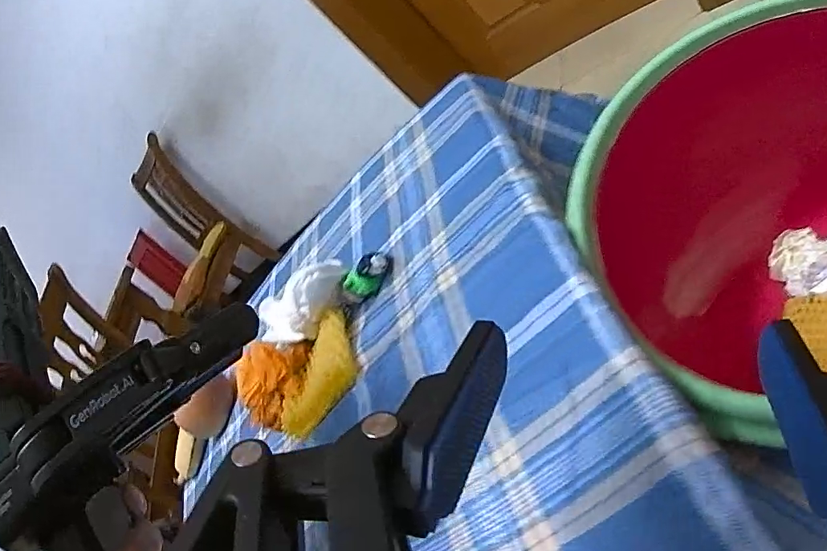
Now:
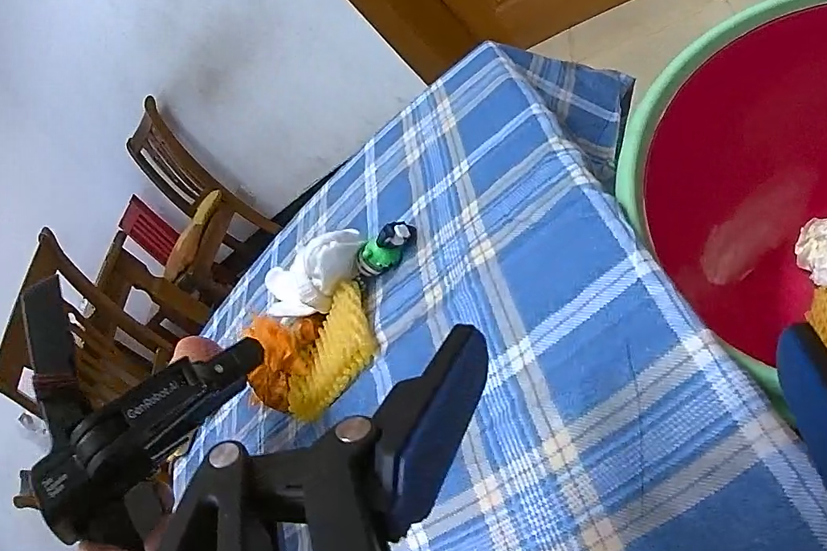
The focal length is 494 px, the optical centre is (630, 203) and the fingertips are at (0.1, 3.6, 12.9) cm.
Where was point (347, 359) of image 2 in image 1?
[332, 381]
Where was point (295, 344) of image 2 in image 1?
[289, 367]
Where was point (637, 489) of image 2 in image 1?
[570, 495]
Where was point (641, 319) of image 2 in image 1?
[577, 338]
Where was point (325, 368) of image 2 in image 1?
[313, 389]
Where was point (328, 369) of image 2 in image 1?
[316, 391]
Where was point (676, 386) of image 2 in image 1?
[605, 400]
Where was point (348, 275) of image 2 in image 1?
[331, 303]
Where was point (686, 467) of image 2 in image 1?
[610, 476]
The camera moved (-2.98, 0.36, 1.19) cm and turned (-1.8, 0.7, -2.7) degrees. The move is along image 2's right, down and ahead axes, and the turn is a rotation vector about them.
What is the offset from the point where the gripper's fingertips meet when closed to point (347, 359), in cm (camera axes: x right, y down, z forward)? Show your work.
In image 1: (332, 381)
Lens distortion: too large to triangulate
Estimated depth ≈ 23.0 cm
Right of the camera ≈ -15.6 cm
Down from the camera ≈ 8.6 cm
Offset = (right, down, depth) - fingertips = (-15.6, 8.6, 23.0) - (0.1, 3.6, 12.9) = (-15.7, 5.0, 10.1) cm
Would the fingertips close on that exact spot? no
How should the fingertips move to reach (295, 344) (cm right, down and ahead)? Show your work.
In image 1: (289, 367)
Lens distortion: too large to triangulate
Estimated depth ≈ 24.6 cm
Right of the camera ≈ -20.8 cm
Down from the camera ≈ 8.7 cm
Offset = (right, down, depth) - fingertips = (-20.8, 8.7, 24.6) - (0.1, 3.6, 12.9) = (-20.9, 5.1, 11.7) cm
Would the fingertips close on that exact spot? no
